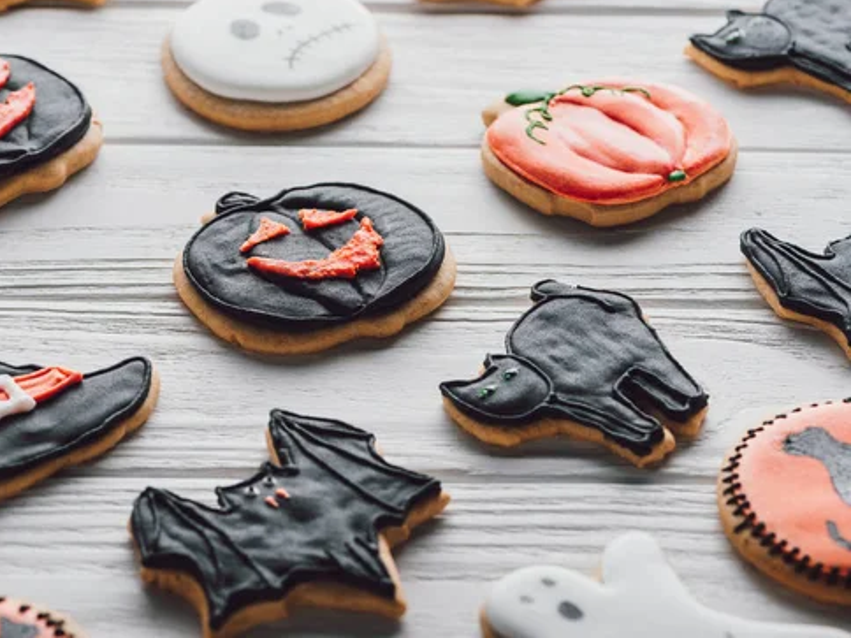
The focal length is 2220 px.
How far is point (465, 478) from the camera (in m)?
0.569
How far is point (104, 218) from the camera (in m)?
0.639
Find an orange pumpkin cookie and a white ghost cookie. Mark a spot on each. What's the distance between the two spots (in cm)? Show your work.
Orange pumpkin cookie: at (607, 150), depth ≈ 64.3 cm
White ghost cookie: at (276, 57), depth ≈ 67.4 cm
Gap across the image ≈ 10.1 cm
Depth gap = 67.4 - 64.3 = 3.1 cm
Straight-line distance = √(gap across the image² + depth gap²) = √(10.1² + 3.1²) = 10.6 cm
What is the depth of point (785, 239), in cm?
63.3
